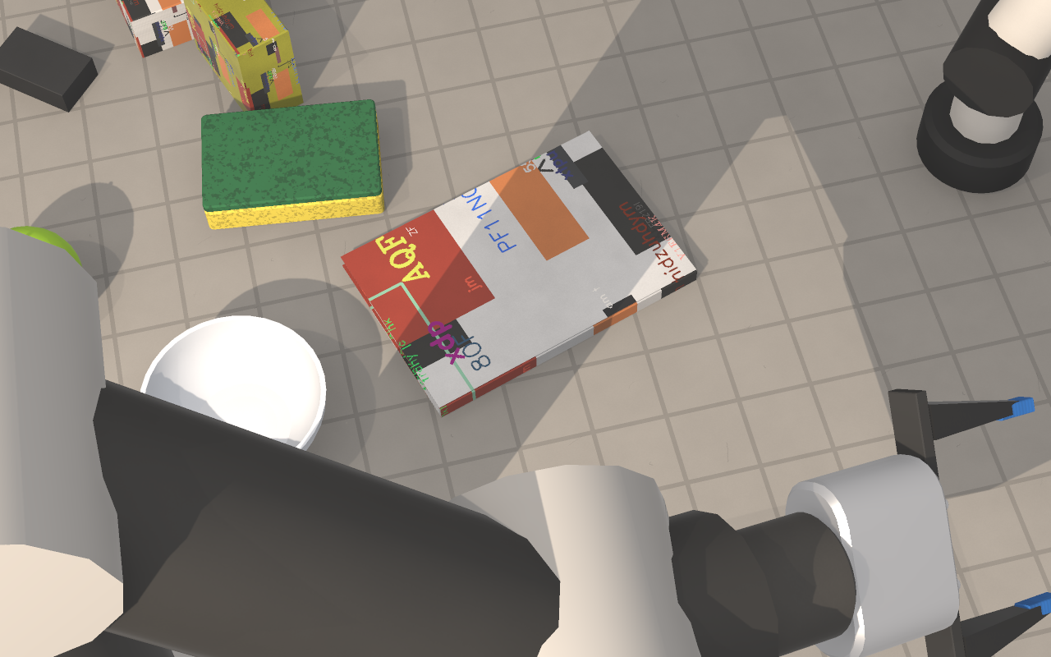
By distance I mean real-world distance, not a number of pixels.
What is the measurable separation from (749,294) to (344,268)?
0.245m

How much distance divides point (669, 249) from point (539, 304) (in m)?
0.087

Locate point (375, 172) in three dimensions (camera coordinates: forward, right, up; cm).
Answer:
(108.3, -9.1, 9.5)

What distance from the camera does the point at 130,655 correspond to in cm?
66.7

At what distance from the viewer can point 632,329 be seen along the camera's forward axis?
105.5 cm

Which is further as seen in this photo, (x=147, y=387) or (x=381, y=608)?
(x=147, y=387)

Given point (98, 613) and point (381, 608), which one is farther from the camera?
point (381, 608)

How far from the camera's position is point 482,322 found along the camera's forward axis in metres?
1.047

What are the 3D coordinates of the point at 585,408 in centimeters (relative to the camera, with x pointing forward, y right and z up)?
(103.0, 3.5, -4.6)

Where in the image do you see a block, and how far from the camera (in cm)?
(45,69), 113.8 cm

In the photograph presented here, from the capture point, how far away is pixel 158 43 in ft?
3.801

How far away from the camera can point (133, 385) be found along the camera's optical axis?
104.3 cm

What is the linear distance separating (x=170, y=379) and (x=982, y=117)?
49.9cm

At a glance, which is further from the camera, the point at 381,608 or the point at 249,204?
the point at 249,204

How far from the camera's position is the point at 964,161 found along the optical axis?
1.072 m

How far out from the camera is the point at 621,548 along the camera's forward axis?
0.644m

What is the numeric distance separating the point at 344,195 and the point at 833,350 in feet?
1.006

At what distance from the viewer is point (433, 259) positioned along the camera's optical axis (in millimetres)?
1070

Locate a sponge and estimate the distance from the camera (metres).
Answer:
(291, 164), 1.087 metres
